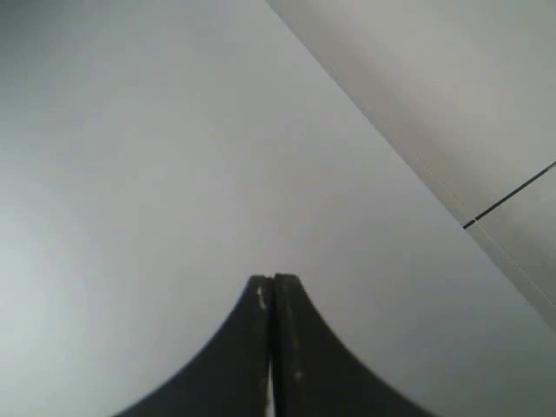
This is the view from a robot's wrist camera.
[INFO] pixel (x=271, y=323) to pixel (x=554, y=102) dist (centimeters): 62.3
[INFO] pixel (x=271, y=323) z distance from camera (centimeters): 9.5
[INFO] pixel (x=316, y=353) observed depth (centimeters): 7.8
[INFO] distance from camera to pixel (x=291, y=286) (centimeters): 10.9
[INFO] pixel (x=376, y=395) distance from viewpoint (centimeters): 6.5
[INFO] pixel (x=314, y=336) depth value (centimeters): 8.4
